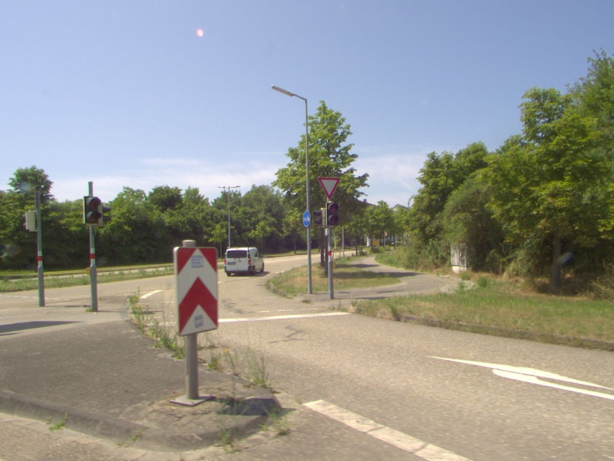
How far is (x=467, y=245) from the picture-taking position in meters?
21.5

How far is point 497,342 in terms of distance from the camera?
790 cm

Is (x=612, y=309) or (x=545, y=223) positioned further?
(x=545, y=223)

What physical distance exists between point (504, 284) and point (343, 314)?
8080mm

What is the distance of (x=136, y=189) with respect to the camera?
65.7m

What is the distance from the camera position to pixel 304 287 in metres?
20.6

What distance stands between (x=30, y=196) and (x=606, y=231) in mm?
53070

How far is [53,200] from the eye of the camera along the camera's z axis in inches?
2296

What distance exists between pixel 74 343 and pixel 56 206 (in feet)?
164

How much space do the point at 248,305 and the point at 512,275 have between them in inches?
427

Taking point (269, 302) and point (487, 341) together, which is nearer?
point (487, 341)

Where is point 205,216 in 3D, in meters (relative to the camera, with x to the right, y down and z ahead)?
(-15.99, -2.05, 72.93)

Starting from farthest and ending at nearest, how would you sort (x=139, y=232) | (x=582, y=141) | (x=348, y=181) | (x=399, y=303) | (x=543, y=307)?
(x=139, y=232), (x=348, y=181), (x=582, y=141), (x=399, y=303), (x=543, y=307)

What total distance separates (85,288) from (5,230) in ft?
76.5

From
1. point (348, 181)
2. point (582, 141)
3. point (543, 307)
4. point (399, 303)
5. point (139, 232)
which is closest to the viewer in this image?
point (543, 307)

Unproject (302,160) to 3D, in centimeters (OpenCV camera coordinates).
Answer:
(-21, -359, 2493)

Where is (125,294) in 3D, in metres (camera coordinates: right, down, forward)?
(-7.50, 2.54, 19.12)

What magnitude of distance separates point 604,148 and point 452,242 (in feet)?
27.6

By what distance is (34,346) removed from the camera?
7.19 metres

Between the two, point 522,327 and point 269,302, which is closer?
point 522,327

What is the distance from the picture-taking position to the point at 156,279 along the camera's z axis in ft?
93.2

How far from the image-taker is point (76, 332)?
8.60m

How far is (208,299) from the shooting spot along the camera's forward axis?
4.35 meters
